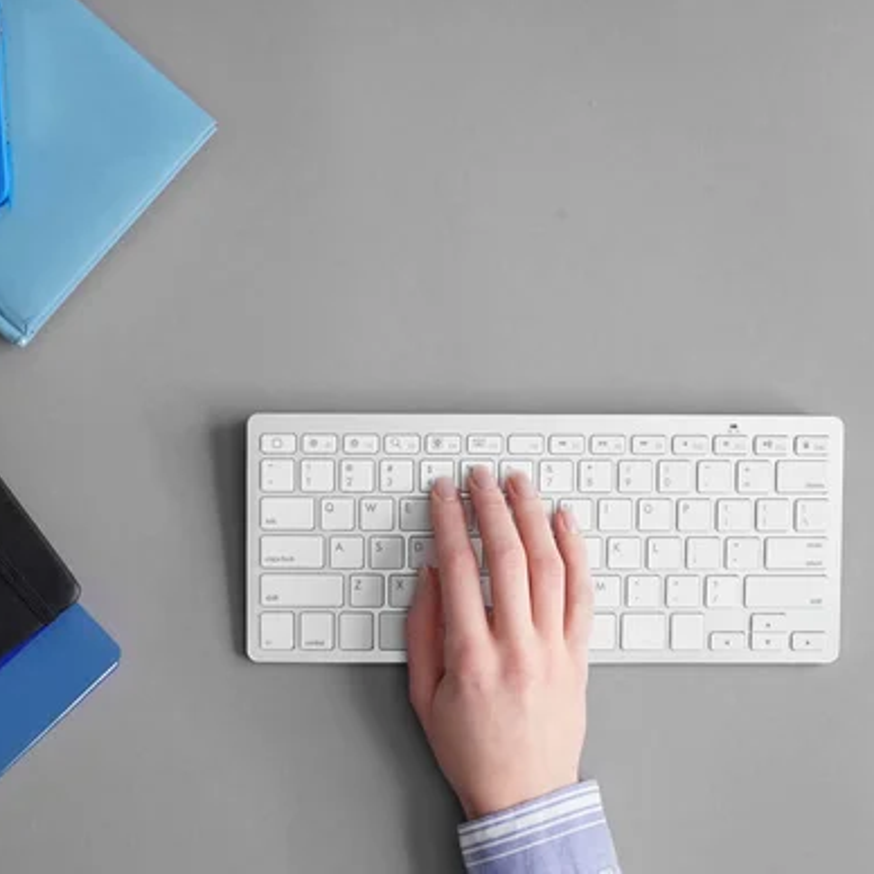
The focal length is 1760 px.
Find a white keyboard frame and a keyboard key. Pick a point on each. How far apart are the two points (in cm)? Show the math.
White keyboard frame: pixel (548, 431), depth ≈ 84.9 cm
Keyboard key: pixel (302, 591), depth ≈ 84.9 cm
Gap across the image ≈ 14.2 cm
Depth gap = 84.9 - 84.9 = 0.0 cm
Distance = √(gap across the image² + depth gap²) = √(14.2² + 0.0²) = 14.2 cm
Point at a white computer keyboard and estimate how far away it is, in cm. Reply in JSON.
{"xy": [625, 487], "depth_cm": 85.0}
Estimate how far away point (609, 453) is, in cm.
85.0
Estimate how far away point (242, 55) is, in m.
0.864
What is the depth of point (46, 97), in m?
0.844
